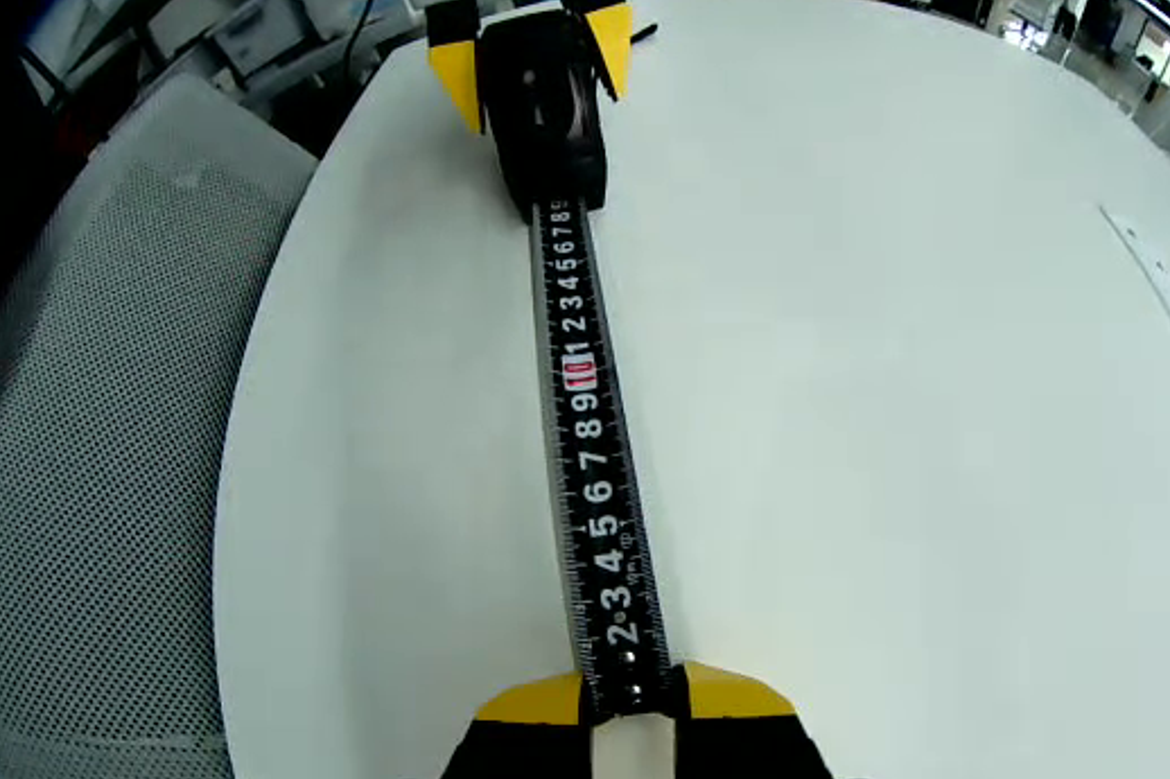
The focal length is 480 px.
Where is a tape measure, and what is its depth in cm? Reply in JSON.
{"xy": [610, 588], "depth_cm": 12.2}
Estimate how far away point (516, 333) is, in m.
0.173
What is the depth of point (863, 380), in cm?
15.6
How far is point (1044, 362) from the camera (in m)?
0.155
